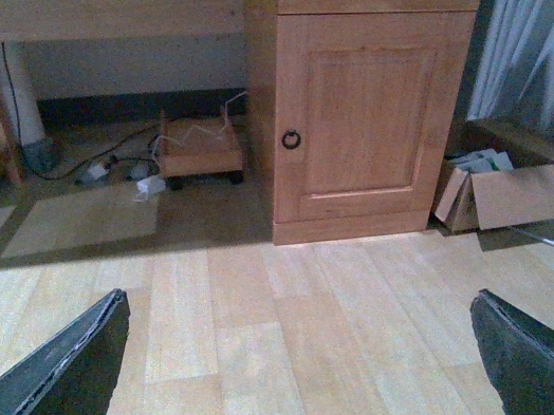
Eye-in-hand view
The spot at <434, 170> is how far from the camera? Use mm. Just the number.
Answer:
1045
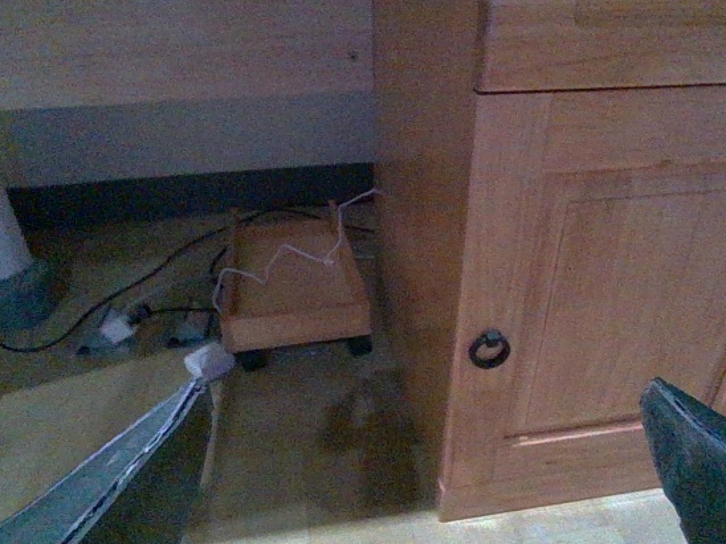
The cabinet door at <616, 260> is how far from the camera? Use mm. Just the number.
Answer:
475
